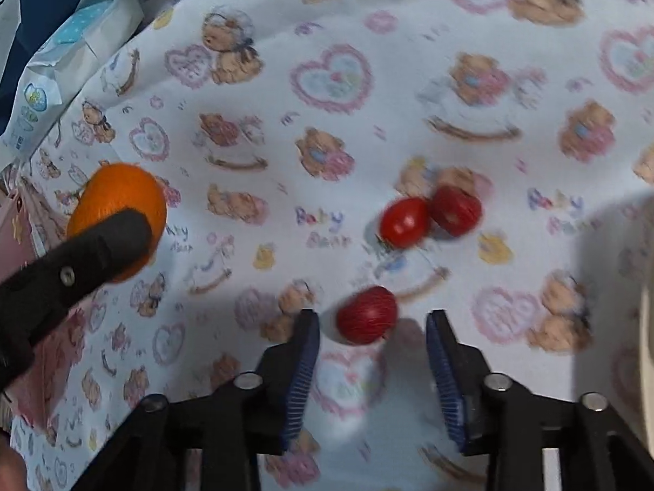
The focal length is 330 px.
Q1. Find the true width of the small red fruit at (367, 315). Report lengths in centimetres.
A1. 2.9

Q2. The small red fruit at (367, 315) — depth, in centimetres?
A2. 13.5

